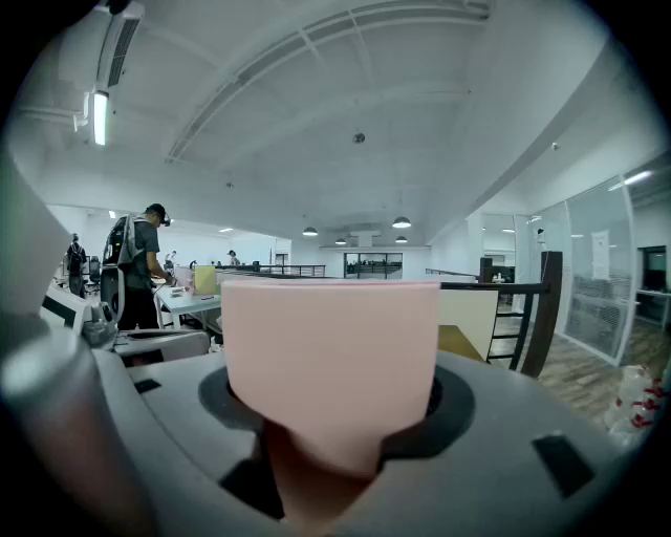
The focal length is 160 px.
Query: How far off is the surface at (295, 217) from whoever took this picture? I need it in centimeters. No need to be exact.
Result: 622 cm
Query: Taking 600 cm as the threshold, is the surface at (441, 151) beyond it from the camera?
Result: no
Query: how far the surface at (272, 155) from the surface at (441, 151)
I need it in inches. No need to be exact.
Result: 145 in
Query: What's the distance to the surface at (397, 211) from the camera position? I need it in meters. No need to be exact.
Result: 5.81 m
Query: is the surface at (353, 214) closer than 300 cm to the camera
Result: no
